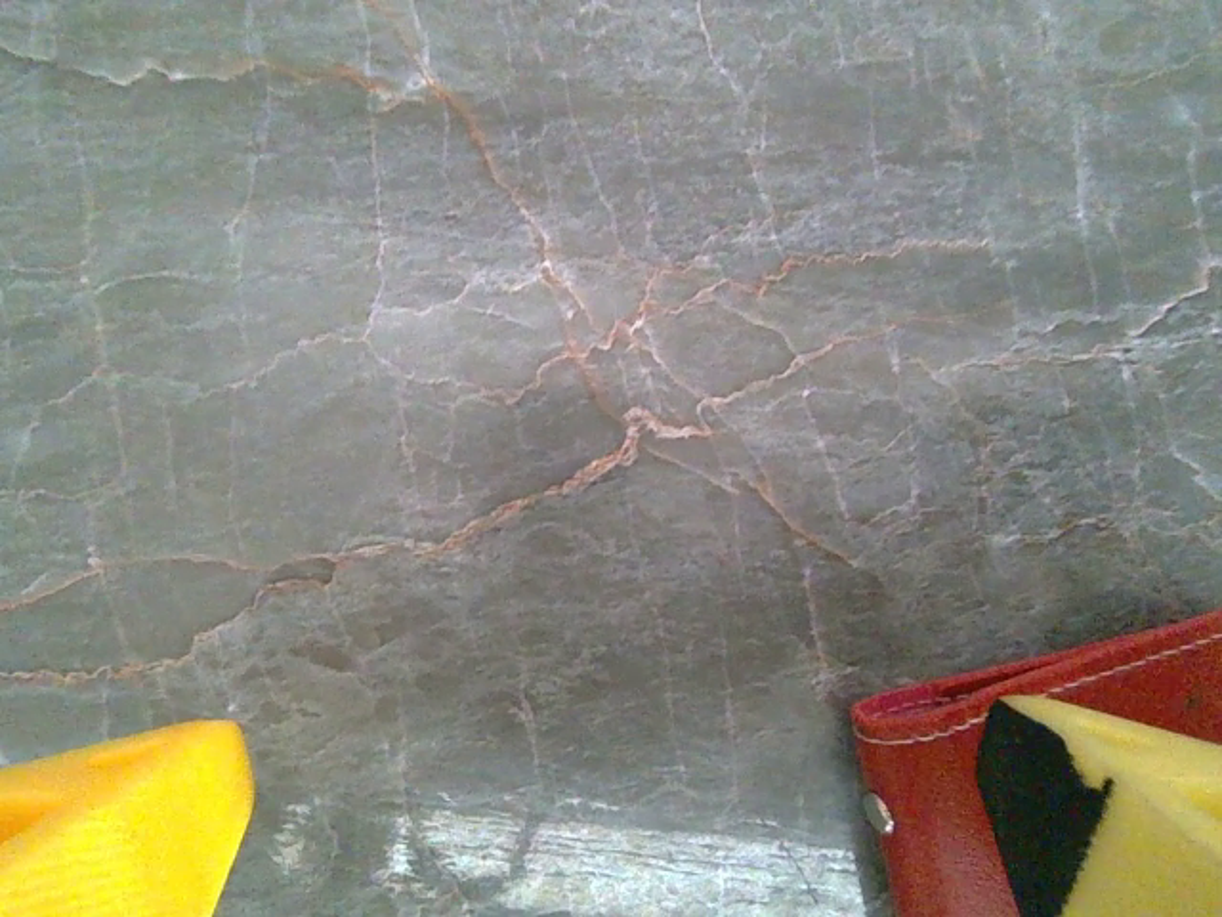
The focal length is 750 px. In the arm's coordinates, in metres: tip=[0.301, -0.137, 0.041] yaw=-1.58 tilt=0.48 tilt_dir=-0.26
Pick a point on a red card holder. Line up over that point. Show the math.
Red card holder: pixel (1156, 677)
Going straight down, the gripper lands at: (589, 671)
Error right in the picture ≈ 0.090 m
Error up in the picture ≈ -0.001 m
Picture right, in the arm's axes = (cos(yaw), sin(yaw)) = (cos(-1.58), sin(-1.58)) = (-0.009, -1.000)
Picture up, in the arm's axes = (-sin(yaw), cos(yaw)) = (1.000, -0.009)
Move = error right × picture right + error up × picture up = 0.090 × (-0.009, -1.000) + (-0.001) × (1.000, -0.009) = (-0.002, -0.090) m
New position = tip + move = (0.301, -0.137) + (-0.002, -0.090) = (0.299, -0.227) m
Distance to move = √((-0.002)² + (-0.090)²) = 0.090 m
Lined up already (within 0.02 m)? 0.090 ≥ 0.02, so no
